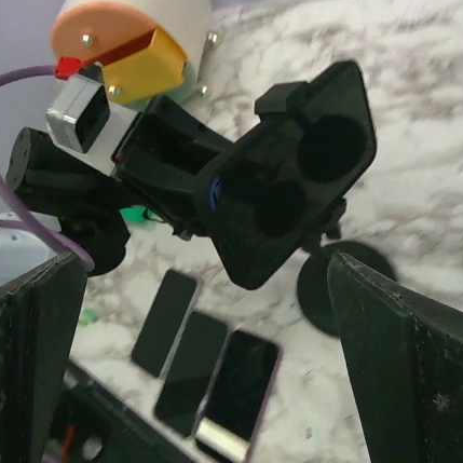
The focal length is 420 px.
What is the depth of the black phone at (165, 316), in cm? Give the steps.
Real size ~ 14.1 cm
Edge pixels: (143, 368), (184, 274)
Size in the image = sqrt((184 - 143)**2 + (368 - 274)**2) = 103 px
Distance = focal length * real size / size in the image = 420 * 14.1 / 103 = 57.5 cm
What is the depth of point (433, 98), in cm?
51.6
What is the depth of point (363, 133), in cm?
26.3
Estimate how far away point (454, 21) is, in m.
0.545
